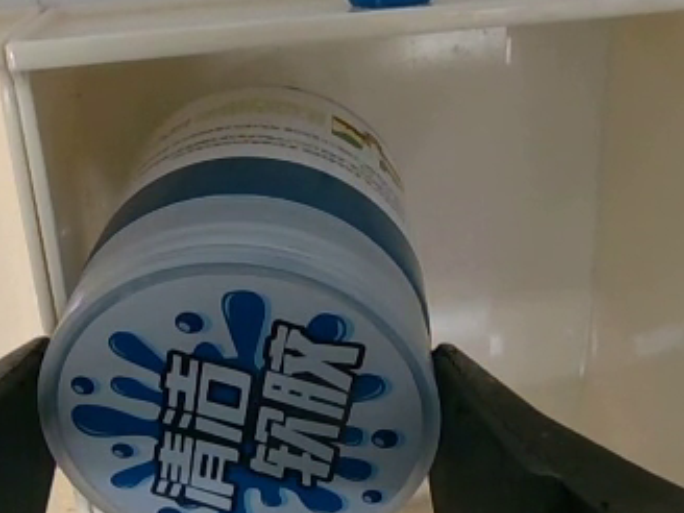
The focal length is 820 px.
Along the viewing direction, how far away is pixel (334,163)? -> 14.1 cm.
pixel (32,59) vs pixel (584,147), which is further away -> Pixel (584,147).
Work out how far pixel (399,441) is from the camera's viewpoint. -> 12.4 cm.
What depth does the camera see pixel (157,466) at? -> 12.5 cm.
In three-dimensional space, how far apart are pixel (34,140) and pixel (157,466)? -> 5.7 cm.
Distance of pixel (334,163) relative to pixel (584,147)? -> 11.9 cm.
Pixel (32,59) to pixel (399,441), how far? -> 8.2 cm.
